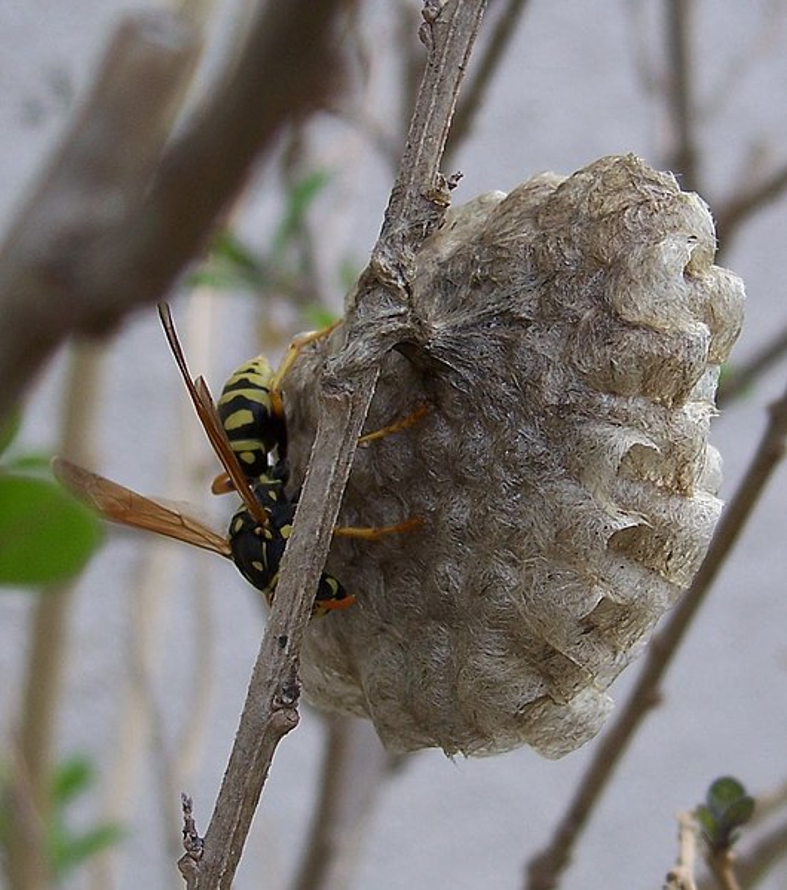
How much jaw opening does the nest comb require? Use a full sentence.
The width of the nest comb is 2.3 cm.
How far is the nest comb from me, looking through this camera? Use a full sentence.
The distance from the camera to the nest comb is 10.9 cm.
